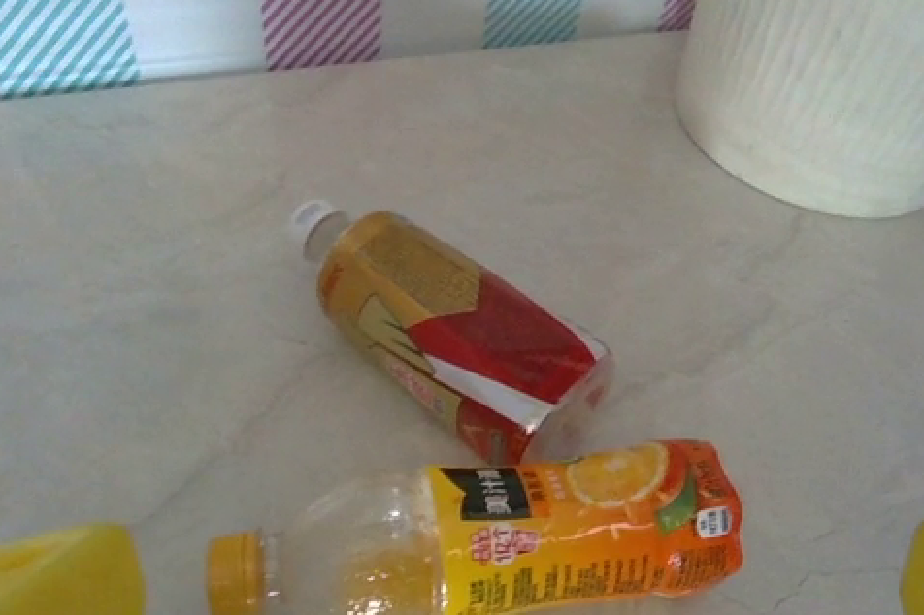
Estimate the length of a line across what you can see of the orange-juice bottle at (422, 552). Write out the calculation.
Physical span ≈ 19.9 cm
Opposite edges: (209, 577), (739, 516)
Span in pixels = √((739 − 209)² + (577 − 516)²) = 533 px
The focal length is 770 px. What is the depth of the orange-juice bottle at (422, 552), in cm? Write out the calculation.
Depth = focal length × physical span ÷ span in pixels = 770 × 19.9 ÷ 533 = 28.7 cm
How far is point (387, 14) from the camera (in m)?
0.576
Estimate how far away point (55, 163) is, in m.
0.461
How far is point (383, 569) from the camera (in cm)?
27.3
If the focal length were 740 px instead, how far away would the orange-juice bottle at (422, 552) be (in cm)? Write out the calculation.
Depth = focal length × physical span ÷ span in pixels = 740 × 19.9 ÷ 533 = 27.6 cm
